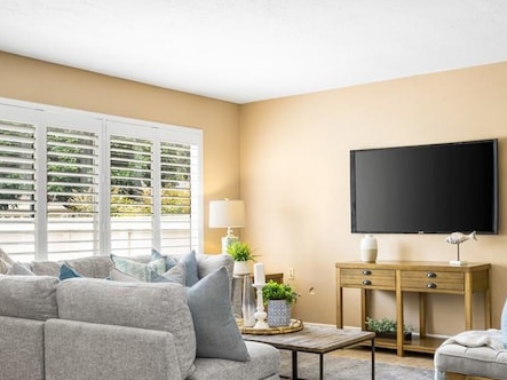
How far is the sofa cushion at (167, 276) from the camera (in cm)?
446.5
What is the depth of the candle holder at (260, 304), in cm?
423.8
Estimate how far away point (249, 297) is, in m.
4.207
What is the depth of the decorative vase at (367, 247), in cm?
585.2
